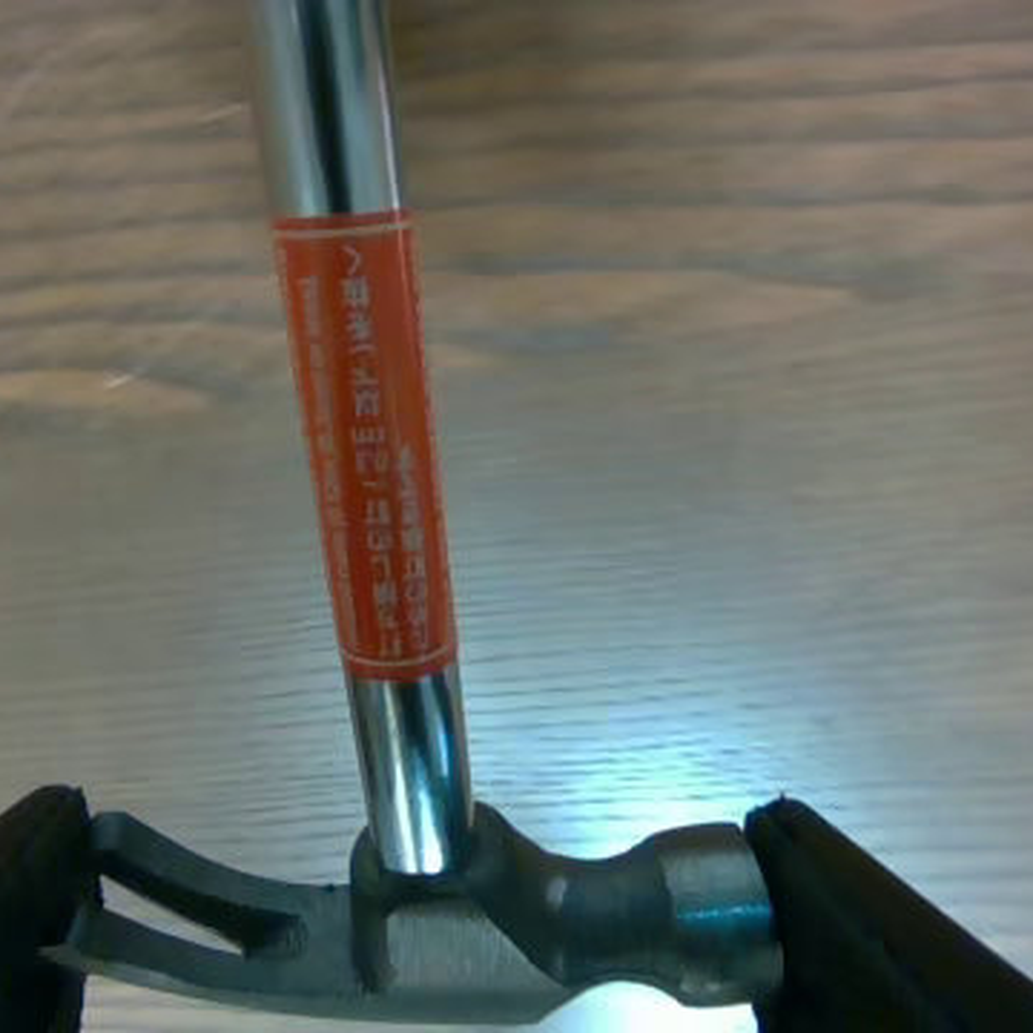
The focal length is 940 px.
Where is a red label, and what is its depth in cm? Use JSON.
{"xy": [345, 253], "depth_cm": 6.7}
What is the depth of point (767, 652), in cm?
23.7
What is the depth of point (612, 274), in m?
0.224
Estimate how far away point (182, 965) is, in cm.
8.5
